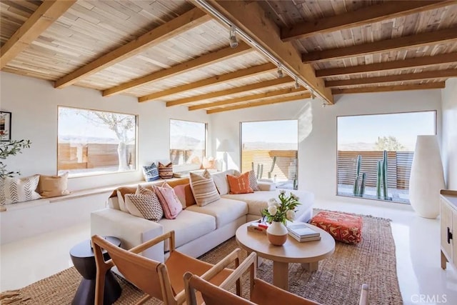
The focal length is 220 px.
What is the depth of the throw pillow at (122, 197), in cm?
271.1
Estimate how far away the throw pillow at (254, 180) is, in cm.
433.2
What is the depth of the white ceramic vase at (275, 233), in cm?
206.1
